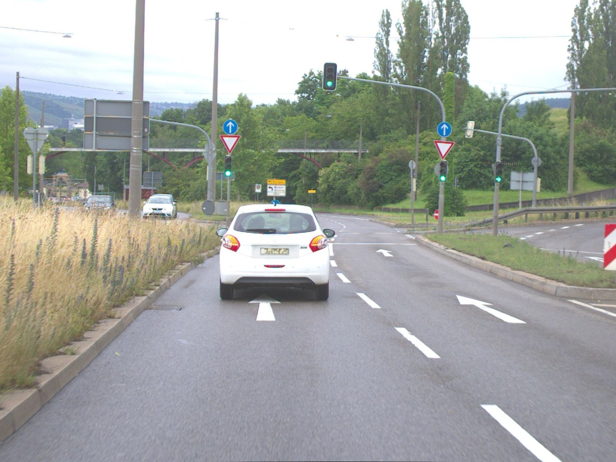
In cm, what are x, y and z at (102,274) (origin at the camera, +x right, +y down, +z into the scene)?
(-256, 53, 1647)

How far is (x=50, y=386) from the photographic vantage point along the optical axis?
9579 millimetres

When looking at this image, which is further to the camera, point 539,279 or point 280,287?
point 539,279

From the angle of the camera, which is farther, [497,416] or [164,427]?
[497,416]

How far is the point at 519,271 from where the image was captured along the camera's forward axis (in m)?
26.4

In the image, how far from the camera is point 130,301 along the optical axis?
669 inches

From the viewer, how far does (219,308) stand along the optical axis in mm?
18005

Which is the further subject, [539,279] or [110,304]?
[539,279]

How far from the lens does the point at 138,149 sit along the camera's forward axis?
40655mm

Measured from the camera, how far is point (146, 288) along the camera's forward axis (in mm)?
18908

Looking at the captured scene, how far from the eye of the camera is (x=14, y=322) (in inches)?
394

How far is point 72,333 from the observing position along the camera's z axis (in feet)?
40.1

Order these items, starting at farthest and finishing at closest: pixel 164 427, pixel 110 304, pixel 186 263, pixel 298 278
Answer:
1. pixel 186 263
2. pixel 298 278
3. pixel 110 304
4. pixel 164 427

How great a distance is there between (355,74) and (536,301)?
31.4 meters

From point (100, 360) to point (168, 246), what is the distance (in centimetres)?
1388

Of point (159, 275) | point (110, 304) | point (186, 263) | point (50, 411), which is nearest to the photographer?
point (50, 411)

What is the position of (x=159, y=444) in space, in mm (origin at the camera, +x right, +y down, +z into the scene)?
(-926, 1320, 8240)

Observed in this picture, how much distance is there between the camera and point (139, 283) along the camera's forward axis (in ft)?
61.7

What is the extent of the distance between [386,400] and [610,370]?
2944 millimetres

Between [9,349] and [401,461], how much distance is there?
3088 millimetres

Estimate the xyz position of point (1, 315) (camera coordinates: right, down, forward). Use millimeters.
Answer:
(-2320, 636, 10032)

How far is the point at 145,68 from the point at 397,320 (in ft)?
83.4

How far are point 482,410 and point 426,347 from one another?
158 inches
